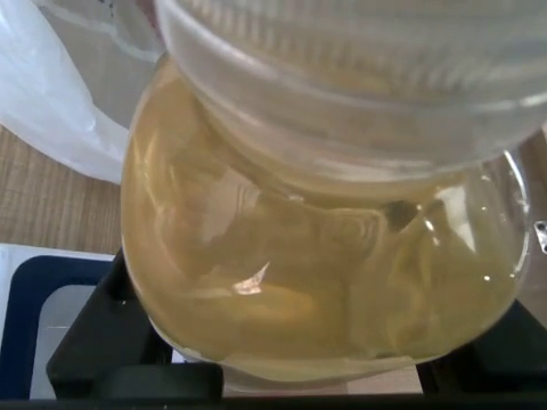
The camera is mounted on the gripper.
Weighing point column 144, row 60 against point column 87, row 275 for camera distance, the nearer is point column 87, row 275.
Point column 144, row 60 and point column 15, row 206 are 14.9 cm apart.
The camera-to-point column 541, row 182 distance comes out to 26.8 cm.
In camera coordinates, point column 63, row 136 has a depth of 15.6 cm.
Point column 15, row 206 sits 18.6 cm from the camera.
